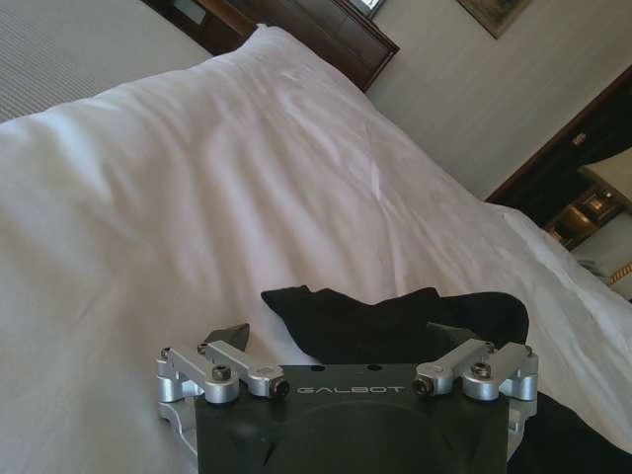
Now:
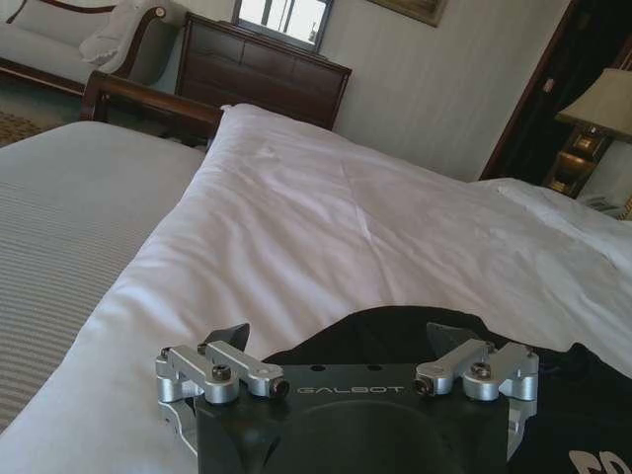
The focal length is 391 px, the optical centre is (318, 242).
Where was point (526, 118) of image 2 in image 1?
[546, 163]
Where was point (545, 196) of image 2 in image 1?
[546, 239]
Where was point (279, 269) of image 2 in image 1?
[267, 180]
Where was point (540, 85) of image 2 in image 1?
[571, 136]
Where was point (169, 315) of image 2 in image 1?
[89, 162]
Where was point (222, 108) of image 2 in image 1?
[257, 25]
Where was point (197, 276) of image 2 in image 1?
[156, 139]
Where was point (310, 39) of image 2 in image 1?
[369, 3]
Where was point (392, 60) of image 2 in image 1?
[441, 56]
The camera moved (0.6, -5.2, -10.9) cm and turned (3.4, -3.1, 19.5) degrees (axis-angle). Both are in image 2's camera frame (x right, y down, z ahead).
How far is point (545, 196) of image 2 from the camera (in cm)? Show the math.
Same point in image 1: (546, 239)
Lens distortion: small
With the camera's turn undone = (546, 239) rotated by (-3.4, 3.1, -19.5) degrees = (563, 180)
Disparity in x = 563 - 545 = 18 px
Pixels from centre = 563 - 318 = 245 px
Depth = (focal length · move right - pixels from centre · move ahead) / disparity = (391 · 0.6 - 245 · (-10.9)) / 18 = (234.6 - (-2670.5)) / 18 = 2905.1 / 18 = 161.4 cm
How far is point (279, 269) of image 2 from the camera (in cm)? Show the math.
Same point in image 1: (267, 180)
Lens distortion: small
With the camera's turn undone = (267, 180) rotated by (-3.4, 3.1, -19.5) degrees = (275, 220)
Disparity in y = 220 - 269 = -49 px
Pixels from centre = 220 - 242 = -22 px
Depth = (focal length · move down - pixels from centre · move ahead) / disparity = (391 · (-5.2) - (-22) · (-10.9)) / (-49) = (-2033.2 - 239.8) / (-49) = -2273 / (-49) = 46.4 cm
